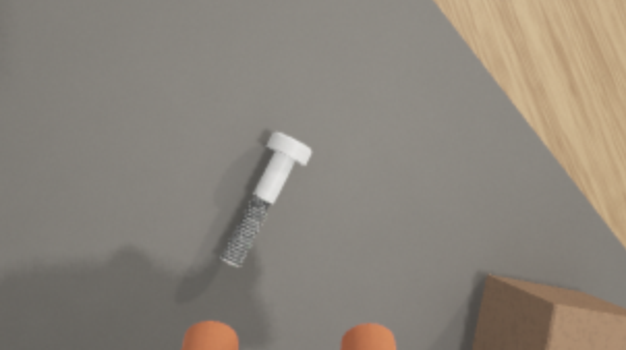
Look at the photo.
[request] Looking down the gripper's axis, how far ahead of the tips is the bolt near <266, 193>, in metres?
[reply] 0.06 metres
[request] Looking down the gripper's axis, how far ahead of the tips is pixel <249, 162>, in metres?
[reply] 0.08 metres
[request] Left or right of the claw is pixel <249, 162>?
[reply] left
